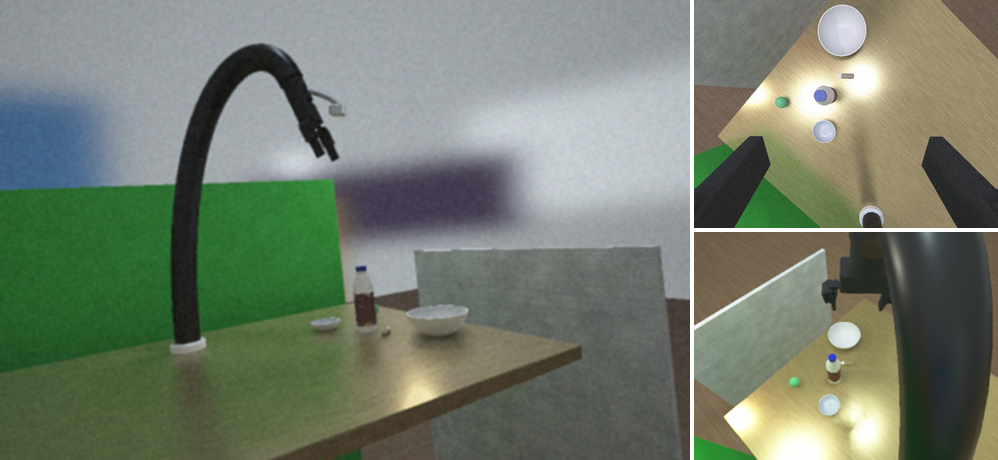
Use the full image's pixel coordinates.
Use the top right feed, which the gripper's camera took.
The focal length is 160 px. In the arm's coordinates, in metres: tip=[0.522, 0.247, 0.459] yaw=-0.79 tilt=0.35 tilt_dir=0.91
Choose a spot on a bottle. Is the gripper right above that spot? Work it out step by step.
Bottle: at (822, 95)
Spot straight below the gripper: (852, 104)
Error right in the picture ≈ -0.070 m
Error up in the picture ≈ 0.033 m
Picture right, in the arm's axes = (cos(yaw), sin(yaw)) = (cos(-0.79), sin(-0.79)) = (0.704, -0.710)
Picture up, in the arm's axes = (-sin(yaw), cos(yaw)) = (0.710, 0.704)
Move = error right × picture right + error up × picture up = -0.070 × (0.704, -0.710) + 0.033 × (0.710, 0.704) = (-0.026, 0.073) m
Target = tip + move = (0.522, 0.247) + (-0.026, 0.073) = (0.496, 0.320) m
Length of the move = √((-0.026)² + 0.073²) = 0.077 m
Lined up (within 0.02 m)? 0.077 ≥ 0.02, so no
